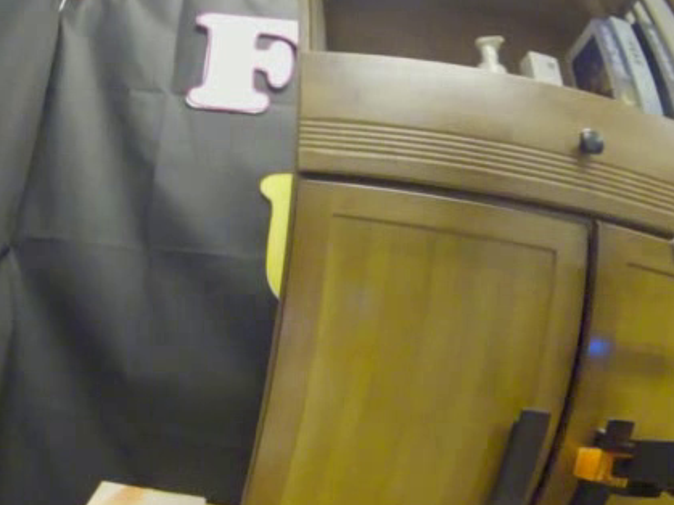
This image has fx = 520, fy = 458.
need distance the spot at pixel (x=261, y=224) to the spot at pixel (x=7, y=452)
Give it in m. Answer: 0.817 metres
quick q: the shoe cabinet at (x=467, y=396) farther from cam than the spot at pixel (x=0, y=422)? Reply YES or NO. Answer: NO
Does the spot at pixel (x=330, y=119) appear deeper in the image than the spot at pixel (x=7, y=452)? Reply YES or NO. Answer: NO
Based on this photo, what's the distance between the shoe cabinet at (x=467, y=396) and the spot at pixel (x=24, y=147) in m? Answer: 1.040 metres
